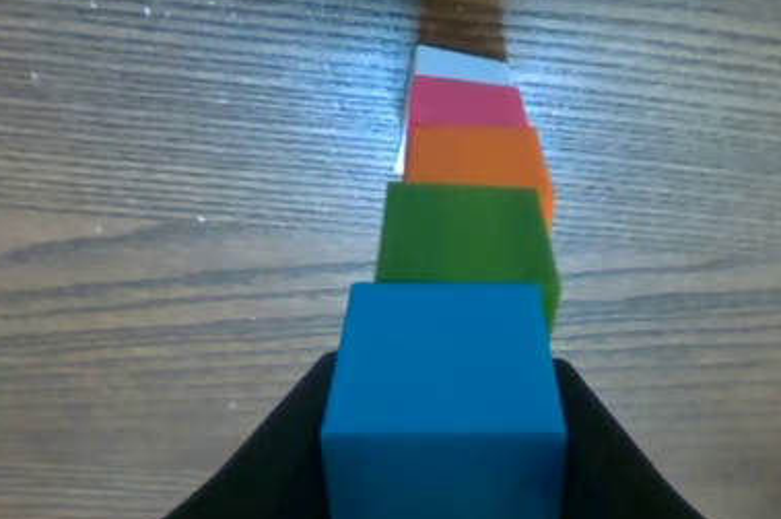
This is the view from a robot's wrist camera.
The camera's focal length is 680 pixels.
fingertips to the green cube seen at [464, 237]:
2cm.
TCP correction for the blue cube seen at [442, 373]:
0cm to the left, 2cm up.
